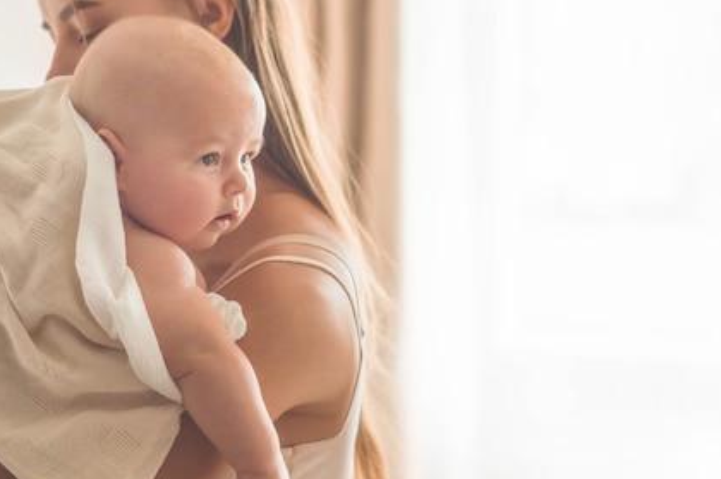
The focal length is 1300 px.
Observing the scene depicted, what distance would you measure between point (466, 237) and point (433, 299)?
0.51 ft

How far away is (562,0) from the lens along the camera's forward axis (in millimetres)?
2765

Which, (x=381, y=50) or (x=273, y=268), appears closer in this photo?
(x=273, y=268)

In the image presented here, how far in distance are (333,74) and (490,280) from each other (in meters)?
0.57

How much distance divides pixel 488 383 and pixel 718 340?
0.50 m

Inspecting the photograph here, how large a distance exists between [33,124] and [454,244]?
1.90 metres

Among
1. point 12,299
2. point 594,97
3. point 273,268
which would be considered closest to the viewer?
point 12,299

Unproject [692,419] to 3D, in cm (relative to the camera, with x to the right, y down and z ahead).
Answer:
(67, 37, 267)

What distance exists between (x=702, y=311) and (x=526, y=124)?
0.54 metres

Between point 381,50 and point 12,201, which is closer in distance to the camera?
point 12,201

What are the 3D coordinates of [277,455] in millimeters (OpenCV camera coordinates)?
(-62, 160, 964)

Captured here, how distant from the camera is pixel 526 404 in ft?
9.24

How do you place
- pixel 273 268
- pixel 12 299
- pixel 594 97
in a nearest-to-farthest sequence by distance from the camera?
pixel 12 299 → pixel 273 268 → pixel 594 97

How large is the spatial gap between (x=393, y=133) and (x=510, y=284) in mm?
418

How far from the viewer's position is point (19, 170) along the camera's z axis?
100cm

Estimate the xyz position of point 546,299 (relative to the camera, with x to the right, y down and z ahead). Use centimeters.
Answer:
(40, 13, 280)

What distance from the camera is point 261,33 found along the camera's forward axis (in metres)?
1.28

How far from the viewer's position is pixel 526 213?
282cm

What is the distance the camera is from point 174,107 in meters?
0.99

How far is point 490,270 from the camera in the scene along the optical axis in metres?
2.84

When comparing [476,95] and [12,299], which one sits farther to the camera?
[476,95]

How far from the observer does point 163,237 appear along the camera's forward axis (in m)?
1.01

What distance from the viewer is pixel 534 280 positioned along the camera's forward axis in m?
2.81
